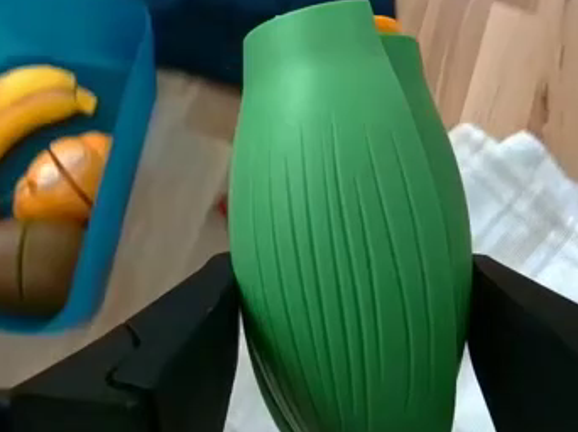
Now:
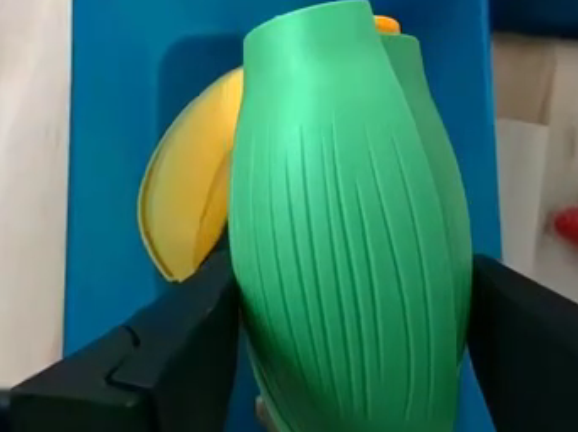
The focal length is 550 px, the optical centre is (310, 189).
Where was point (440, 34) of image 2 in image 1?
[151, 69]
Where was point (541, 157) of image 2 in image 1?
[225, 164]
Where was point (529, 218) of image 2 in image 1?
[205, 201]
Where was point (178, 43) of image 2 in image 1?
[10, 57]
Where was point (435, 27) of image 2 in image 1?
[151, 65]
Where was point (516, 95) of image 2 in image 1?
[219, 123]
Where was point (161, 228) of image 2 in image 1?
out of view
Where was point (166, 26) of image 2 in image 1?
out of view
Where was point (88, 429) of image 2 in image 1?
on the gripper
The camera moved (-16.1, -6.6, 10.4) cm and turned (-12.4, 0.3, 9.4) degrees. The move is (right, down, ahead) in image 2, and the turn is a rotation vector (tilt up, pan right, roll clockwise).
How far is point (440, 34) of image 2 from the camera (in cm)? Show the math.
Same point in image 1: (151, 69)
Lens distortion: small
With the camera's turn undone = (151, 69) rotated by (12.4, -0.3, -9.4) degrees = (108, -33)
Parallax in x = 108 - 440 = -332 px
Pixels from centre = 108 - 310 = -202 px
Depth = (focal length * move right - pixels from centre * move ahead) / parallax = (550 * (-16.1) - (-202) * 10.4) / (-332) = (-8855 - (-2100.8)) / (-332) = -6754.2 / (-332) = 20.3 cm
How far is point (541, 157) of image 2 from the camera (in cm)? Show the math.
Same point in image 1: (225, 164)
Lens distortion: small
With the camera's turn undone = (225, 164) rotated by (12.4, -0.3, -9.4) degrees = (206, 57)
Parallax in x = 206 - 541 = -335 px
Pixels from centre = 206 - 310 = -104 px
Depth = (focal length * move right - pixels from centre * move ahead) / parallax = (550 * (-16.1) - (-104) * 10.4) / (-335) = (-8855 - (-1081.6)) / (-335) = -7773.4 / (-335) = 23.2 cm
